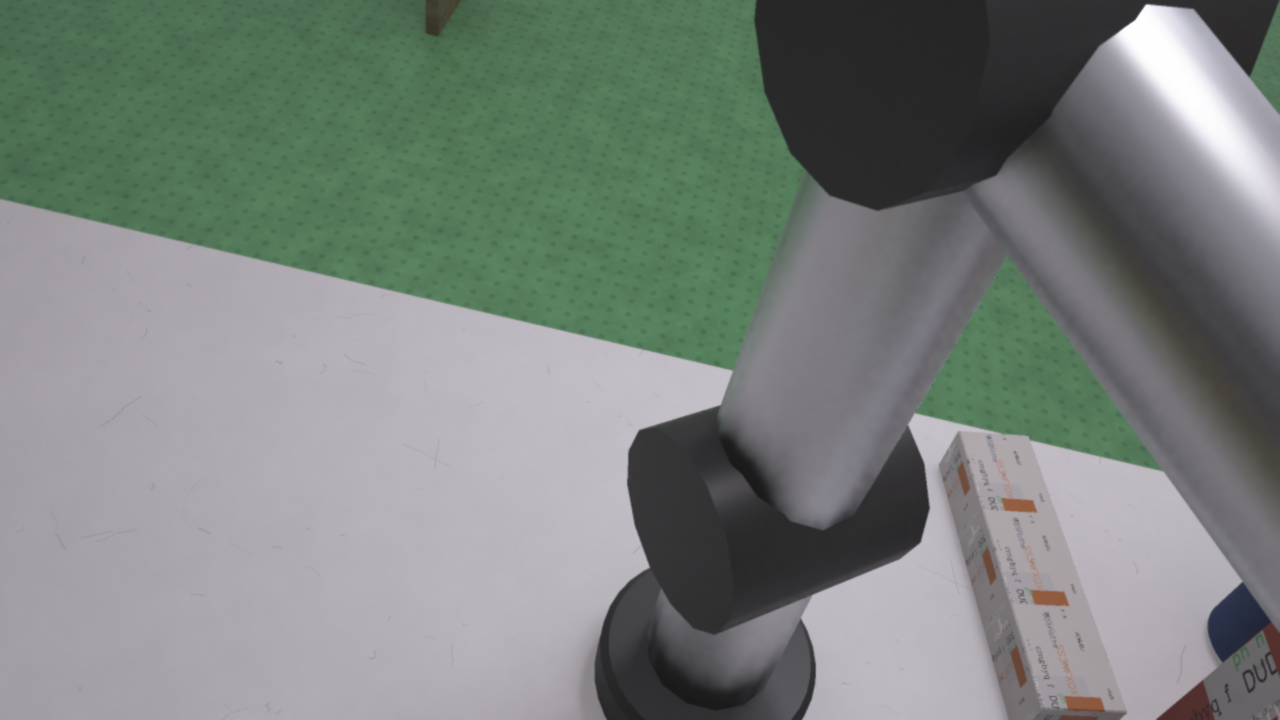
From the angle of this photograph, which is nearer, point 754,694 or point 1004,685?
point 754,694

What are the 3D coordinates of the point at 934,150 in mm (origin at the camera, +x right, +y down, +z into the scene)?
(67, -47, 234)

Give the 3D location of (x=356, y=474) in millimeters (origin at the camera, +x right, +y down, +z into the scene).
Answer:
(-169, 68, 619)

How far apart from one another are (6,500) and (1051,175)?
0.571 m

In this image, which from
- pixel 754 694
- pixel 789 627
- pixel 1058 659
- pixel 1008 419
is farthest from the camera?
pixel 1008 419

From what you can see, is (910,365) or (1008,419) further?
(1008,419)

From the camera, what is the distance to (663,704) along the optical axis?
1.678ft

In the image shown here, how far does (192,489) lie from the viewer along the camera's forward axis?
1.954 ft

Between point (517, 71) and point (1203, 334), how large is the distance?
2287mm

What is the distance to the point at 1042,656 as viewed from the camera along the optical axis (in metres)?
0.558

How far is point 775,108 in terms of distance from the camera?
0.286 m

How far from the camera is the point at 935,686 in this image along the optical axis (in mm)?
579

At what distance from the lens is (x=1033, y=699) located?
54.7 centimetres

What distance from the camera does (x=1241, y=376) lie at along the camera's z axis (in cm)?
22.0

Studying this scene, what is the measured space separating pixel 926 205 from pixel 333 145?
1988 millimetres

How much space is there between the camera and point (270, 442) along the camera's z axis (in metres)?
0.625

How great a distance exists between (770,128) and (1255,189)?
87.00 inches
